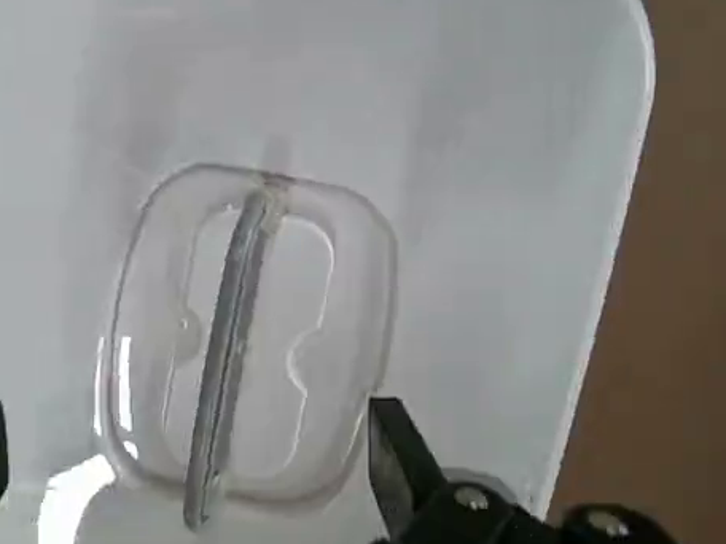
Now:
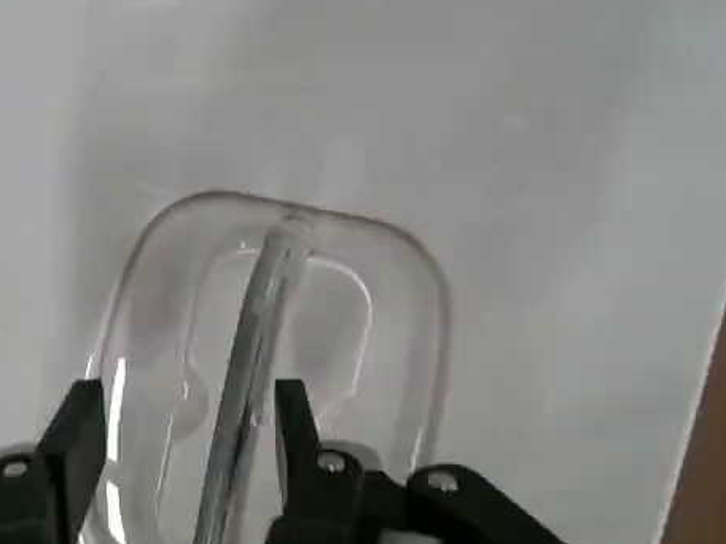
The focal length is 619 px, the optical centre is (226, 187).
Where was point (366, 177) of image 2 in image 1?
[328, 151]
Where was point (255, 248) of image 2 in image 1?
[238, 209]
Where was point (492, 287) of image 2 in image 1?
[430, 238]
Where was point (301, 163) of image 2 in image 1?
[275, 140]
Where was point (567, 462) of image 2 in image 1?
[491, 378]
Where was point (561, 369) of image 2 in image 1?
[485, 304]
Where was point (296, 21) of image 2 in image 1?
[270, 26]
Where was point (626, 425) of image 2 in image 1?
[537, 348]
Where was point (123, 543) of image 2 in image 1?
[135, 456]
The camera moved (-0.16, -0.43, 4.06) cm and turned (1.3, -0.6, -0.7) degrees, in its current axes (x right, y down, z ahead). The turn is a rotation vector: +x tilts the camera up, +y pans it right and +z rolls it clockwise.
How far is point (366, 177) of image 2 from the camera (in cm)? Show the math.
Same point in image 1: (328, 151)
Lens distortion: small
Without the rotation = (328, 151) rotated by (-1.3, 0.6, 0.7) degrees = (335, 166)
Parallax in x = 335 − 366 = -31 px
Pixels from centre = 335 − 226 = 109 px
Depth = (focal length × move right − pixels from centre × move ahead) / parallax = (619 × (-0.16) − 109 × 4.06) / (-31) = (-99.04 − 442.54) / (-31) = -541.58 / (-31) = 17.5 cm
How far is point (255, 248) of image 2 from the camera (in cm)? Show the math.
Same point in image 1: (238, 209)
Lens distortion: small
Without the rotation = (238, 209) rotated by (-1.3, 0.6, 0.7) degrees = (244, 223)
Parallax in y = 223 − 248 = -25 px
Pixels from centre = 223 − 187 = 36 px
Depth = (focal length × move down − pixels from centre × move ahead) / parallax = (619 × (-0.43) − 36 × 4.06) / (-25) = (-266.17 − 146.16) / (-25) = -412.33 / (-25) = 16.5 cm
